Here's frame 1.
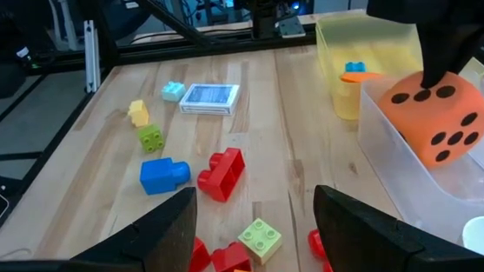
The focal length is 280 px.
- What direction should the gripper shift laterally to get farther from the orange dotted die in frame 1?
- left
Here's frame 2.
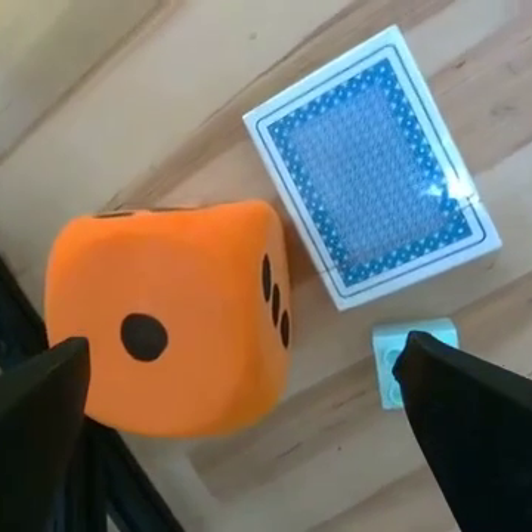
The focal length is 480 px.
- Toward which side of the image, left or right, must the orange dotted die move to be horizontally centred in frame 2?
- right
